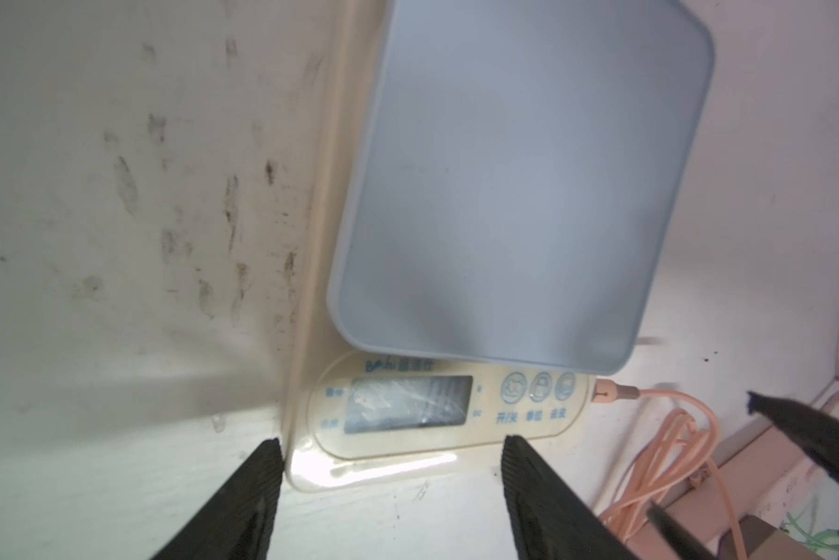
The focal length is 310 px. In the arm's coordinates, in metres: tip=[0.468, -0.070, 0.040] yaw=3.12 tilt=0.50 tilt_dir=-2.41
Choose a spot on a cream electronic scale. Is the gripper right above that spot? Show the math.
Cream electronic scale: at (436, 437)
Going straight down, the gripper lands at: (385, 435)
Error right in the picture ~ 0.020 m
Error up in the picture ~ -0.007 m
Picture right, in the arm's axes = (cos(yaw), sin(yaw)) = (cos(3.12), sin(3.12)) = (-1.000, 0.022)
Picture up, in the arm's axes = (-sin(yaw), cos(yaw)) = (-0.022, -1.000)
Move = error right * picture right + error up * picture up = 0.020 * (-1.000, 0.022) + (-0.007) * (-0.022, -1.000) = (-0.020, 0.007) m
Target = tip + move = (0.468, -0.070) + (-0.020, 0.007) = (0.448, -0.063) m
Length of the move = sqrt((-0.020)**2 + 0.007**2) = 0.021 m
Lined up (within 0.02 m)? 0.021 >= 0.02, so no
